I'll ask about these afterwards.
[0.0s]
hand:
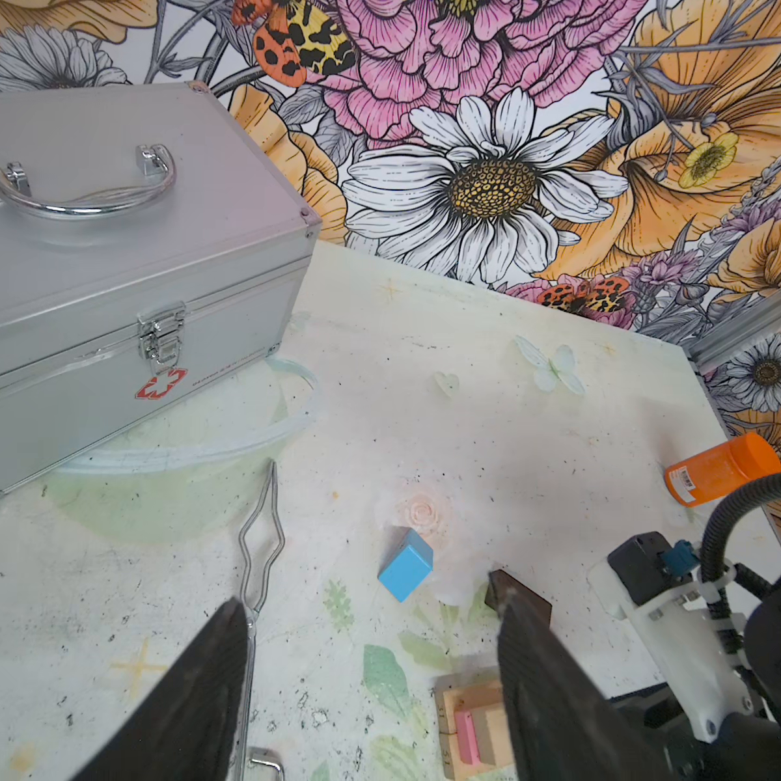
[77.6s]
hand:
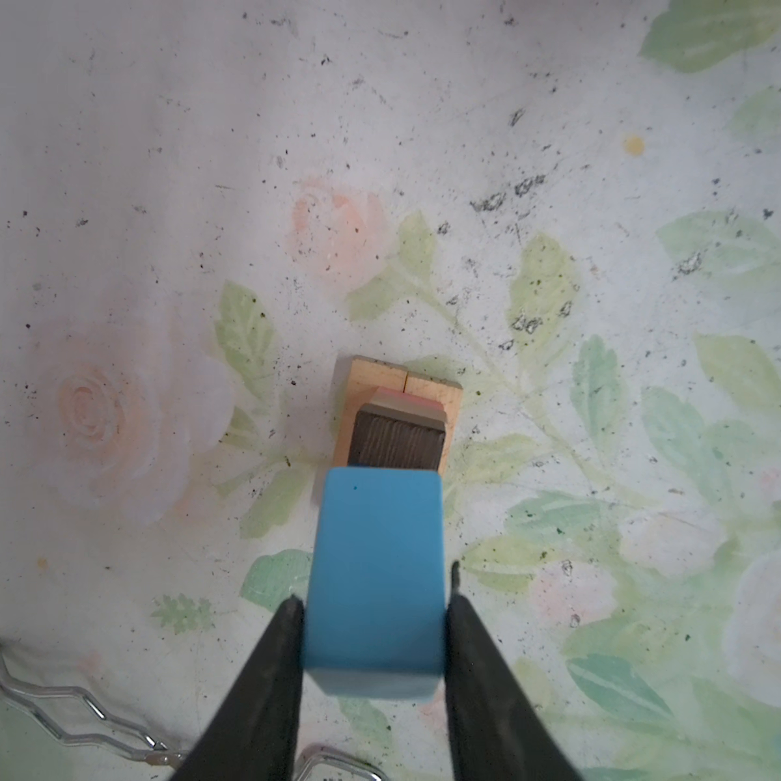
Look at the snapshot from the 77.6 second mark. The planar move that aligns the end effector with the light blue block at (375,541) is 0 centimetres right and 2 centimetres up.
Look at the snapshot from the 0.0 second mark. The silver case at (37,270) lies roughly 23 centimetres from the fingertips.
